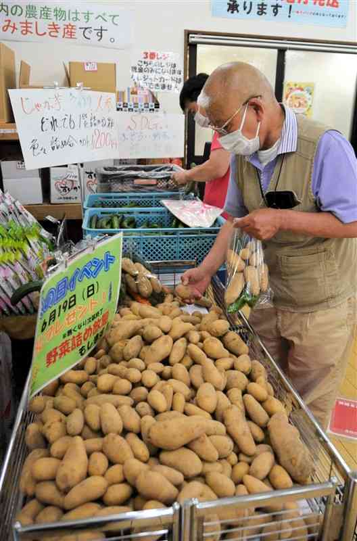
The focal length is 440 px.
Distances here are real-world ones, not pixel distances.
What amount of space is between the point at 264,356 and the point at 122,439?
51 cm

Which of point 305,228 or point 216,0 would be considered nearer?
point 305,228

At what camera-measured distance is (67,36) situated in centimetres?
373

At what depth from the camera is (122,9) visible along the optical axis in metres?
3.76

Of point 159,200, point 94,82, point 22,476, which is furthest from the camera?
point 94,82

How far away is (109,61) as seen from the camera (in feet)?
12.8

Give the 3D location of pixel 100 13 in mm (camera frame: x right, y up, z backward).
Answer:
(-653, 2145, -3715)

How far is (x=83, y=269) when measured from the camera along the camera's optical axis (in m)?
0.98

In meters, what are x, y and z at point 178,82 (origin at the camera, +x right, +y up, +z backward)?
(0.00, 1.71, -4.05)

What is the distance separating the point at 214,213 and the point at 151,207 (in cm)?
39

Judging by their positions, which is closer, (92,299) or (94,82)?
(92,299)

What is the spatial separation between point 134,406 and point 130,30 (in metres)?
3.77

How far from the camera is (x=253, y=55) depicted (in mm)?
4238

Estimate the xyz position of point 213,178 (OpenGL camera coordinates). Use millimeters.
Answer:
(191, 506, -2436)

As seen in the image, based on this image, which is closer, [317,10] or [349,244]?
[349,244]

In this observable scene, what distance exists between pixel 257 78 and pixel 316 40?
3683 millimetres

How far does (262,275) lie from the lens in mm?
1293

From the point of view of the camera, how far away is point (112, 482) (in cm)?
73

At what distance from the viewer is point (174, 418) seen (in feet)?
2.62

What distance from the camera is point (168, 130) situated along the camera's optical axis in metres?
2.55

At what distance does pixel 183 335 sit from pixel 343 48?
168 inches

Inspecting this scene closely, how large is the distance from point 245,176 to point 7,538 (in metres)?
1.15

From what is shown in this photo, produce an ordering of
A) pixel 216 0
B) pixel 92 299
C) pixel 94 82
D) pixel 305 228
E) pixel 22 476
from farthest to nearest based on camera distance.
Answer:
pixel 216 0, pixel 94 82, pixel 305 228, pixel 92 299, pixel 22 476
